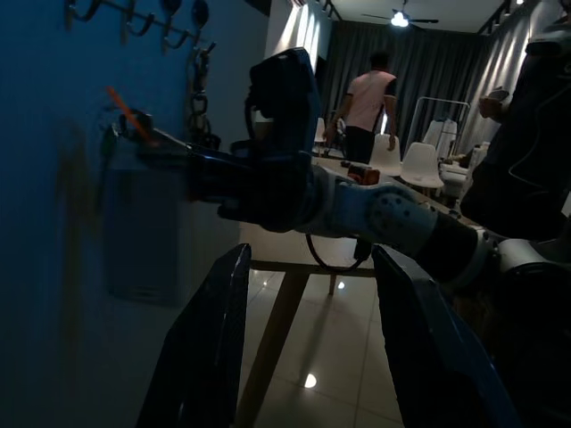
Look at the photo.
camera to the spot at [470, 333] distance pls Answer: approximately 7.3 cm
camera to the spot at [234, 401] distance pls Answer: approximately 7.8 cm
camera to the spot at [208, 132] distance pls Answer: approximately 34.7 cm
